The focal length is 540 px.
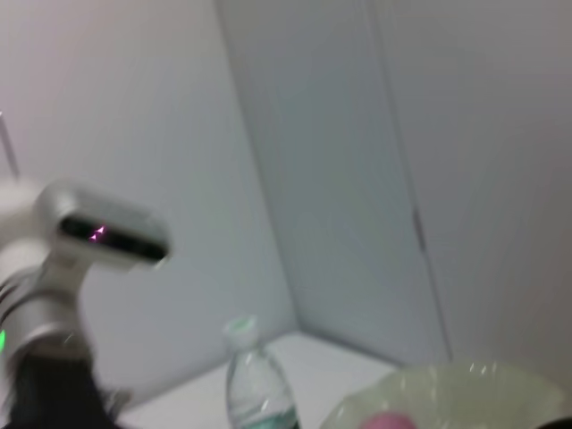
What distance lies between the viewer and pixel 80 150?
805 mm

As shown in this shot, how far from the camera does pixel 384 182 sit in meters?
0.64

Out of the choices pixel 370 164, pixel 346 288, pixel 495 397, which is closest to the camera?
pixel 495 397

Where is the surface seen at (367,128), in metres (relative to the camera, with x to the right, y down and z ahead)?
(0.089, -0.103, 0.637)

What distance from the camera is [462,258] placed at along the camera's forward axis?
0.57m

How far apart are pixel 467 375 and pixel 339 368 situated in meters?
0.27

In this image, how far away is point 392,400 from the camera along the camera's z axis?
1.888 ft

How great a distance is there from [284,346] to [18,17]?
2.111ft

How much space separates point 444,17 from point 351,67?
153mm

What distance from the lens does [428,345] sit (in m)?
0.67

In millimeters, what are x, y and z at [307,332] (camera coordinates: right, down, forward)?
(29, 209, 975)

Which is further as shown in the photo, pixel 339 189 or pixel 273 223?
pixel 273 223

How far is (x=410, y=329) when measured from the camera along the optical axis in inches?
27.31

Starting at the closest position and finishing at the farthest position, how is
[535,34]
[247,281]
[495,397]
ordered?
[535,34] < [495,397] < [247,281]

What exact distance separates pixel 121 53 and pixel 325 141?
1.159 feet

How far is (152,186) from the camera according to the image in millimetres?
858

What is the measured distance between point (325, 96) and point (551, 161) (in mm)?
320

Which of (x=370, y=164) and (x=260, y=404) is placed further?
(x=370, y=164)

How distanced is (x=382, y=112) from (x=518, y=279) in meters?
0.23

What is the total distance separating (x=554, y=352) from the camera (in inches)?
19.80

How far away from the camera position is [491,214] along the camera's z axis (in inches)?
20.31

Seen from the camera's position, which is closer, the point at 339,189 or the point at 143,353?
the point at 339,189

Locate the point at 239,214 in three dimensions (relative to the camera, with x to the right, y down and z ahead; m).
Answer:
(-0.092, -0.003, 0.934)
